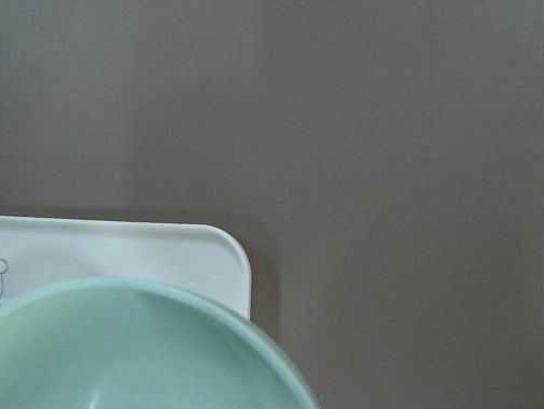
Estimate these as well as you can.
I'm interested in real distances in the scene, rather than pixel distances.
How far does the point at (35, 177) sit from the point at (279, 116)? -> 0.208 m
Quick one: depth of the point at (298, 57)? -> 0.323 m
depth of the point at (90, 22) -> 0.385 m
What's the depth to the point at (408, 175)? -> 0.295 m
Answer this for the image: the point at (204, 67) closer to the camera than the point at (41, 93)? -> yep
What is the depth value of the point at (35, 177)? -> 0.401 m
